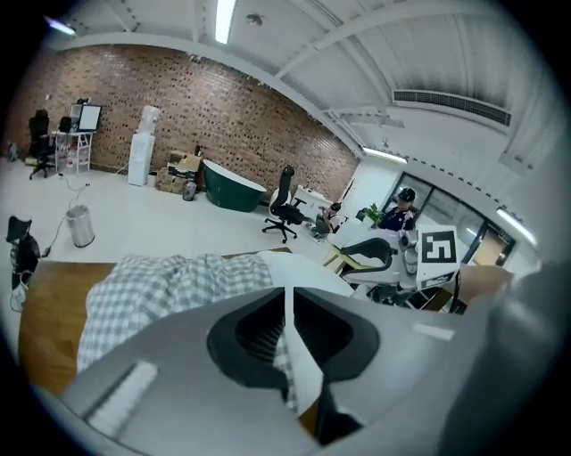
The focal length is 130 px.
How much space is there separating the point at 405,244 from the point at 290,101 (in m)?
3.34

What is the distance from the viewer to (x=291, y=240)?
96.08 inches

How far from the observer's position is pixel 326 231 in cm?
316.6

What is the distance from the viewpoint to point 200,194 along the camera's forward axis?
7.544 ft

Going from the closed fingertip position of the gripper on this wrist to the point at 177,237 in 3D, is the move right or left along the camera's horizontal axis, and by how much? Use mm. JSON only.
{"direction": "left", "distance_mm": 1219}

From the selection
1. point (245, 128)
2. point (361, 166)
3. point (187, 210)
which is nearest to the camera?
point (187, 210)

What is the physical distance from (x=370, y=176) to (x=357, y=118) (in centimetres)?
212.6

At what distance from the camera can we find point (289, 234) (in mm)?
2613

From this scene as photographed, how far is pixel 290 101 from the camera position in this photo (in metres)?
2.26

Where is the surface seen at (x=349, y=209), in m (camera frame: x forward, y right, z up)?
(4.331, 2.129, 0.470)

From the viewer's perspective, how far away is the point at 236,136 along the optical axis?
2.24 metres

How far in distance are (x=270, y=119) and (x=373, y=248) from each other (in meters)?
3.05

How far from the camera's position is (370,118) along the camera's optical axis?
7.303 feet

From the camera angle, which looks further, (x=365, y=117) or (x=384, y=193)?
(x=384, y=193)

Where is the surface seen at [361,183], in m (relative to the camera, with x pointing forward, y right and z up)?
(4.170, 2.571, 1.392)

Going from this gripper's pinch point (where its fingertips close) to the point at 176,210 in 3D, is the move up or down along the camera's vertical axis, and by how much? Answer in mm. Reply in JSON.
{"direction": "up", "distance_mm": 235}

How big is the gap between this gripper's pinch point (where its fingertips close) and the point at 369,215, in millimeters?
1245

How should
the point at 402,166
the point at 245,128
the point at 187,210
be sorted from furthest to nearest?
1. the point at 402,166
2. the point at 245,128
3. the point at 187,210

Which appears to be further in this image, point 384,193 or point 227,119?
point 384,193

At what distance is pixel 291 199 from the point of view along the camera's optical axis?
11.744ft

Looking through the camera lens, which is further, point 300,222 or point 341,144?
point 341,144

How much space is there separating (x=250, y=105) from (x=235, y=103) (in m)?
0.29

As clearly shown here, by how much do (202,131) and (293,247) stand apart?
264.2 cm

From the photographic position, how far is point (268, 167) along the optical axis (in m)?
2.89

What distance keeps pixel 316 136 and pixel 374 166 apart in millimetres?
2432

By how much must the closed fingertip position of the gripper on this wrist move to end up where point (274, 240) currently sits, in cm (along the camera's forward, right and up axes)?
(206.5, -20.8, -21.6)

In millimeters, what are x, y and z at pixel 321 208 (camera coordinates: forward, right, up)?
(3295, 874, 368)
